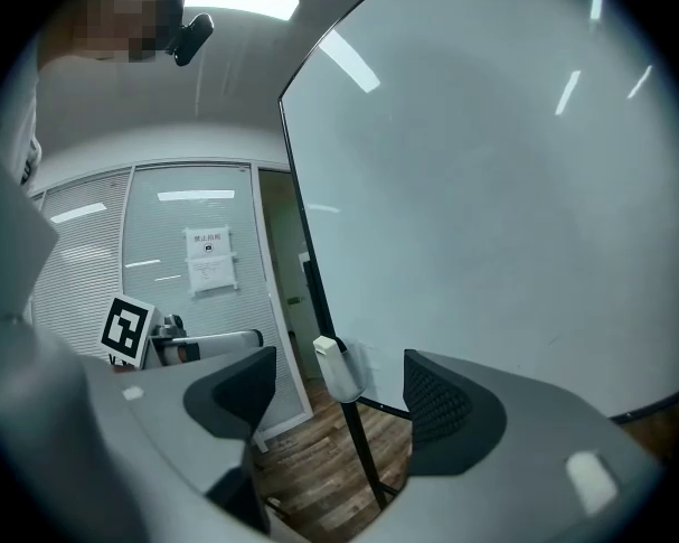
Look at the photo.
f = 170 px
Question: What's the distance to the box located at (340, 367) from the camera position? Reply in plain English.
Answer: Maybe 25.1 cm.

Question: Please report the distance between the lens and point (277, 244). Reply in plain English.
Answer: I'd say 140.3 cm.

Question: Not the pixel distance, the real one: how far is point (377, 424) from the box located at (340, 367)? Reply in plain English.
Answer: Estimated: 130.0 cm.

